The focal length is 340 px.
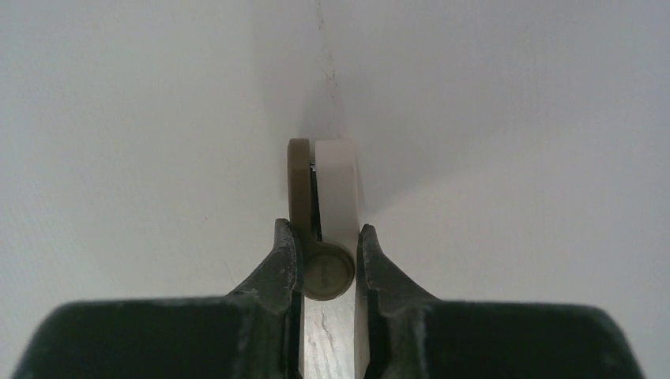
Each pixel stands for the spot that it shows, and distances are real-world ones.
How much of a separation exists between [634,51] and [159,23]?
0.641 feet

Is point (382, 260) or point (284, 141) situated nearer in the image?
point (382, 260)

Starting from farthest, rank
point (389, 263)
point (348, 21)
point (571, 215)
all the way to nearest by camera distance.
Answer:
point (571, 215) → point (348, 21) → point (389, 263)

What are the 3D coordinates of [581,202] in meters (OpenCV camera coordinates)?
(0.114, 0.006, 0.157)

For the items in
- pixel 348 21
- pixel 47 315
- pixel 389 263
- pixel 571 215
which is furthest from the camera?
pixel 571 215

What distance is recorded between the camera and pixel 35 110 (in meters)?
0.150

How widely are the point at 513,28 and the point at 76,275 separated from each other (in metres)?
0.237

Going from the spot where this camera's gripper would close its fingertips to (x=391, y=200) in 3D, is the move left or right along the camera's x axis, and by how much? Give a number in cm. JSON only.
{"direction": "right", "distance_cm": 2.7}

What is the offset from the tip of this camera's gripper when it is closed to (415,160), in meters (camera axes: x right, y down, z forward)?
(0.037, -0.030, 0.003)

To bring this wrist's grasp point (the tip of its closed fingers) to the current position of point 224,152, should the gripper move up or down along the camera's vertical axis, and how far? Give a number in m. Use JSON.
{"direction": "up", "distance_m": 0.034}

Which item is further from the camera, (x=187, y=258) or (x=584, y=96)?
(x=187, y=258)

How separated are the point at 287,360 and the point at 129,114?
130 millimetres

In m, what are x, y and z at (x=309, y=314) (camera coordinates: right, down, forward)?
(-0.015, 0.065, 0.177)

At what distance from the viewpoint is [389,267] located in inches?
3.70

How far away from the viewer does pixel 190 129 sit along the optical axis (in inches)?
5.95

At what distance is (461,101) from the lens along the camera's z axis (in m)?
0.145

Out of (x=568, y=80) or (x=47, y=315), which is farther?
(x=568, y=80)

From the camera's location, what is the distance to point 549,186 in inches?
6.11

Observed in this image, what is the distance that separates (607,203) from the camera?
157 millimetres

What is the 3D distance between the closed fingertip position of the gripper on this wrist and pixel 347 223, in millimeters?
18

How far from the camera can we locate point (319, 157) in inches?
5.05

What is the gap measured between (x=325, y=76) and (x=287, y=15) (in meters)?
0.028

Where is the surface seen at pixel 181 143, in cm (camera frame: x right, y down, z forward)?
(-7.1, -2.1, 15.3)

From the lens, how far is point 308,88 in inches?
5.71

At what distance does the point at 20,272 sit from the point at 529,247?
0.848 ft

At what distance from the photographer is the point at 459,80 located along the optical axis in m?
0.143

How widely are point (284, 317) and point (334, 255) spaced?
60 mm
